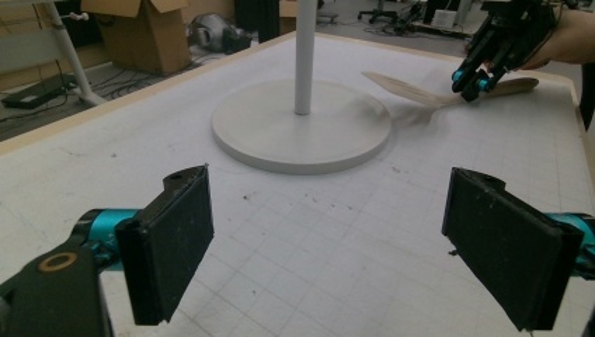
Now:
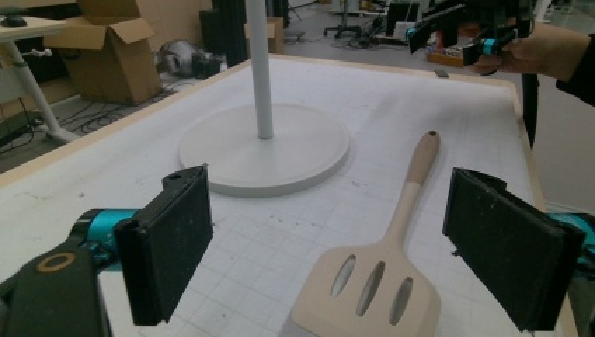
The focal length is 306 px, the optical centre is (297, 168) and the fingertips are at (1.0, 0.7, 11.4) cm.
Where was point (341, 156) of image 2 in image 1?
[382, 140]
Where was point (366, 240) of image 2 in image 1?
[406, 230]
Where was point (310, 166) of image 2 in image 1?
[349, 147]
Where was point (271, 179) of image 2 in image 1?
[307, 156]
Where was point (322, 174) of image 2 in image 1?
[360, 157]
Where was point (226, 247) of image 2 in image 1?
[258, 222]
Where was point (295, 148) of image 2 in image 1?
[333, 127]
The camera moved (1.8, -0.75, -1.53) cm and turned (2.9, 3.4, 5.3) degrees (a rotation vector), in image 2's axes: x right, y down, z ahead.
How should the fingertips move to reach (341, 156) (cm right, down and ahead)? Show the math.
Match in image 1: (382, 140)
Lens distortion: small
Corrected for the turn = (382, 140) rotated by (-2.9, -3.4, -5.3) degrees = (360, 149)
Shift in x = 360 - 341 = 19 px
Pixels from centre = 360 - 297 = 63 px
Depth = (focal length * move right - pixels from centre * move ahead) / shift = (306 * 1.8 - 63 * (-1.53)) / 19 = (550.8 - (-96.39)) / 19 = 647.19 / 19 = 34.1 cm
Right of the camera = (x - centre x) * depth / focal length = (341 - 297) * 34.1 / 306 = 4.9 cm
Down from the camera = (y - centre y) * depth / focal length = (156 - 168) * 34.1 / 306 = -1.3 cm
Offset = (right, down, depth) - fingertips = (4.9, -1.3, 34.1) - (1.0, 0.7, 11.4) = (3.9, -2.0, 22.7) cm
Between the fingers? no
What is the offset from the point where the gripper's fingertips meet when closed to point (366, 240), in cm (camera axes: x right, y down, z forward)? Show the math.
Match in image 1: (406, 230)
Lens distortion: small
Corrected for the turn = (406, 230) rotated by (-2.9, -3.4, -5.3) degrees = (393, 235)
Shift in x = 393 - 366 = 27 px
Pixels from centre = 393 - 297 = 96 px
Depth = (focal length * move right - pixels from centre * move ahead) / shift = (306 * 1.8 - 96 * (-1.53)) / 27 = (550.8 - (-146.88)) / 27 = 697.68 / 27 = 25.8 cm
Right of the camera = (x - centre x) * depth / focal length = (366 - 297) * 25.8 / 306 = 5.8 cm
Down from the camera = (y - centre y) * depth / focal length = (240 - 168) * 25.8 / 306 = 6.1 cm
Offset = (right, down, depth) - fingertips = (5.8, 6.1, 25.8) - (1.0, 0.7, 11.4) = (4.8, 5.4, 14.4) cm
Between the fingers? no
